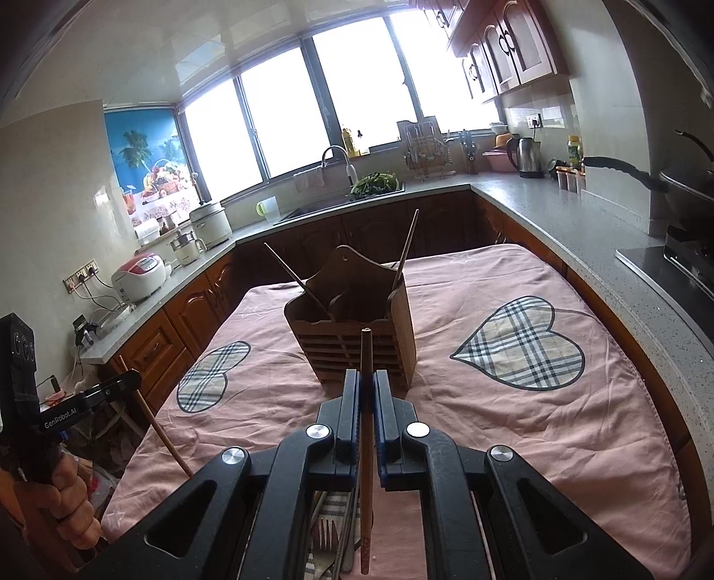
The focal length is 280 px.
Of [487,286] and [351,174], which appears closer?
[487,286]

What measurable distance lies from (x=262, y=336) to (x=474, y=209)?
46.95 inches

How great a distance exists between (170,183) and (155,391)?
5.869ft

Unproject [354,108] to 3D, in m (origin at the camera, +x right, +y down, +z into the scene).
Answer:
(-0.066, -1.508, 1.698)

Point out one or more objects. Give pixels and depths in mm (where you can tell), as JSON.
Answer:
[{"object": "fork", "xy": [328, 536], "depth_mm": 204}, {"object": "utensil holder", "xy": [357, 326]}]

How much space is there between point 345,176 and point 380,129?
48.8cm

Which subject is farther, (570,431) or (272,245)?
(272,245)

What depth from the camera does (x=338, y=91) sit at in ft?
5.36

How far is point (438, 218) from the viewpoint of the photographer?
1.35 m

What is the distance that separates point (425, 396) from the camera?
0.34 m

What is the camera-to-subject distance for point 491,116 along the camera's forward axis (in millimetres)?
1520

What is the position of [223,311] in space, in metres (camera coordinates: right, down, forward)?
(-0.793, 0.027, 1.431)

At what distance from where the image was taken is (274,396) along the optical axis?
40.3 cm

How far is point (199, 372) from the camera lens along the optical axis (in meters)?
0.51

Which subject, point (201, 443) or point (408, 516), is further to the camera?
point (201, 443)

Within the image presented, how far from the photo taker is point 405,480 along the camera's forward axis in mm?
63

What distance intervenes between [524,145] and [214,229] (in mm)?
1951

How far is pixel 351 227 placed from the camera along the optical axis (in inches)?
57.12
